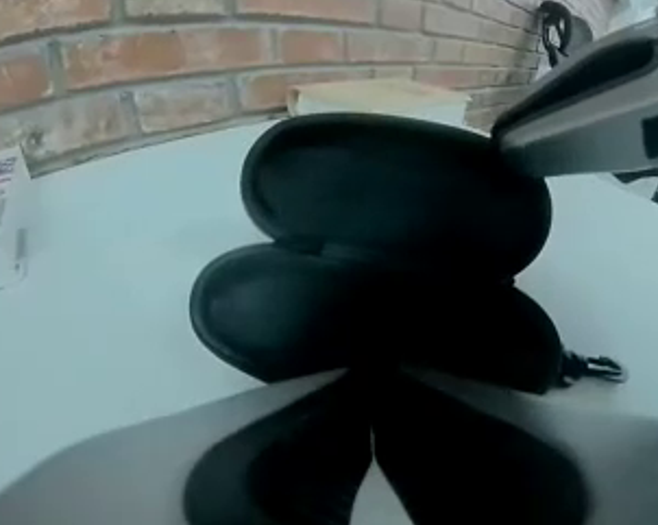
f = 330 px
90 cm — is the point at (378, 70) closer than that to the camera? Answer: Yes.
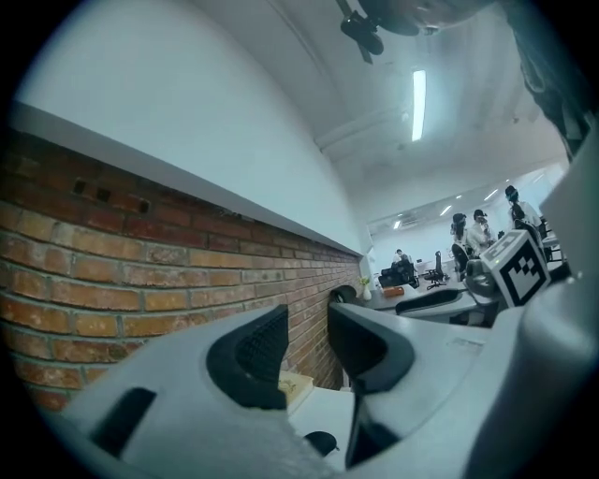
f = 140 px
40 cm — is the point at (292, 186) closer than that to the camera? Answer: No.
